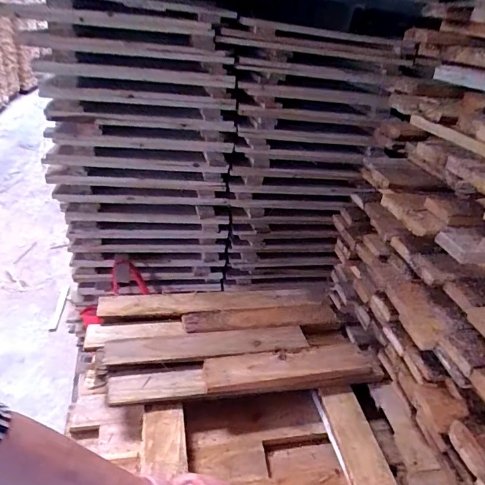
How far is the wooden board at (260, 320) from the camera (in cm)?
79.6
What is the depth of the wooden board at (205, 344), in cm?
72.0
